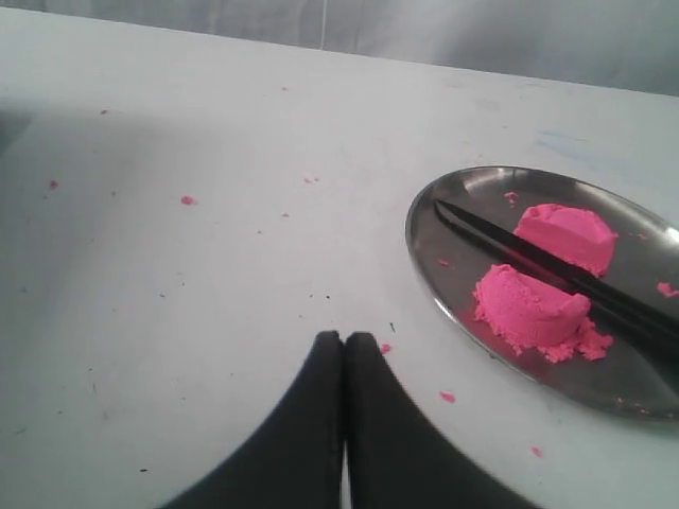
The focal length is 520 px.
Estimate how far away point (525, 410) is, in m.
0.31
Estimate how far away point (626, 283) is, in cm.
41.9
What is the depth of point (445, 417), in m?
0.30
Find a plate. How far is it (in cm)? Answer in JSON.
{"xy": [630, 384], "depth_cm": 33.6}
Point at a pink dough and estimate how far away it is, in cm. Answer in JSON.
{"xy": [576, 235], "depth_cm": 39.9}
